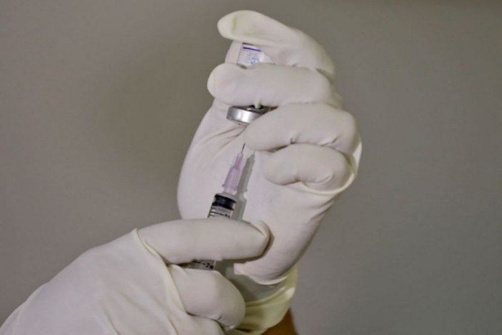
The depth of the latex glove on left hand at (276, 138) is 35 centimeters.
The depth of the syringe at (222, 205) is 38 centimeters.
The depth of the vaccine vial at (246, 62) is 39 centimeters.
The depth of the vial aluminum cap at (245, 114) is 36 centimeters.
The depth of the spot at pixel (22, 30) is 45 centimeters.
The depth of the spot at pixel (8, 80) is 44 centimeters.
